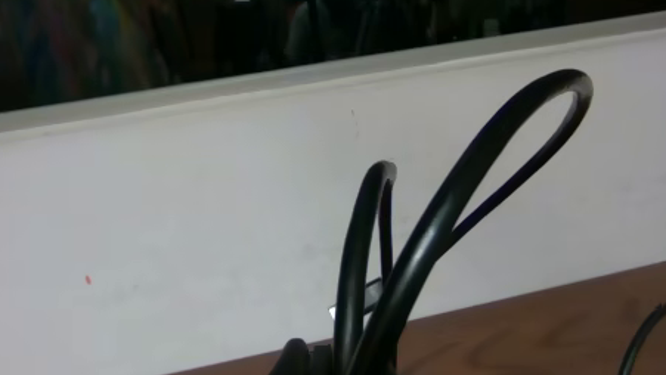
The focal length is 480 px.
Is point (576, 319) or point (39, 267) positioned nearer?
point (39, 267)

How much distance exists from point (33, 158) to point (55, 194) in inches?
1.86

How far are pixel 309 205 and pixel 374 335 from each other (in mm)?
553

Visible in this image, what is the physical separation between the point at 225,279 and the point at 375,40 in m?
0.383

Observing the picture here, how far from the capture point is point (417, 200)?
65.1 centimetres

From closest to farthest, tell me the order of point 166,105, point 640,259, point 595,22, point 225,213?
point 166,105 < point 225,213 < point 595,22 < point 640,259

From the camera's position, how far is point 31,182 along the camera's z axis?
56.2 cm

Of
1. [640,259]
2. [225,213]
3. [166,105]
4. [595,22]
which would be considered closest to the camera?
[166,105]

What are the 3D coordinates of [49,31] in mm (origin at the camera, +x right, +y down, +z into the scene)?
(-352, -193, 596)

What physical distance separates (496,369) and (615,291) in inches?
10.15

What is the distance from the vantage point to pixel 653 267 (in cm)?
75.9

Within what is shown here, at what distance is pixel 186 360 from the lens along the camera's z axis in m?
0.668

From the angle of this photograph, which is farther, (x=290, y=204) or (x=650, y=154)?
(x=650, y=154)

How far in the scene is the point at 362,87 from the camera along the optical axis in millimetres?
594

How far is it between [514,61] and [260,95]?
326mm

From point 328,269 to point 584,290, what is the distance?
39.9 cm

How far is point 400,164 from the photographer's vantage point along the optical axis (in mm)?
632

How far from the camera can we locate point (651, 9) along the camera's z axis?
27.81 inches

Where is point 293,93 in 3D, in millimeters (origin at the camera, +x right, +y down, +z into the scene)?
(-48, -113, 581)

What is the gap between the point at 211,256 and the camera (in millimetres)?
625

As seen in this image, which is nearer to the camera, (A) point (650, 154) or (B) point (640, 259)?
(A) point (650, 154)

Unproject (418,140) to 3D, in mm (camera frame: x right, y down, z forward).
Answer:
(111, -60, 626)

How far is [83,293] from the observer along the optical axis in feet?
2.008
